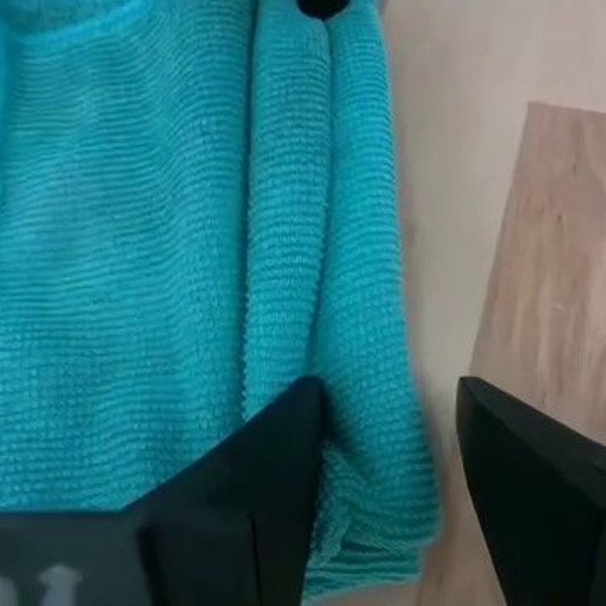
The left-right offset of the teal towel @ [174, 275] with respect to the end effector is 4.4 cm to the left.
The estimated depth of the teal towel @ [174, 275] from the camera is 11.6 cm.
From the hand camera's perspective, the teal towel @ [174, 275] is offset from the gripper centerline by 2.3 cm up.
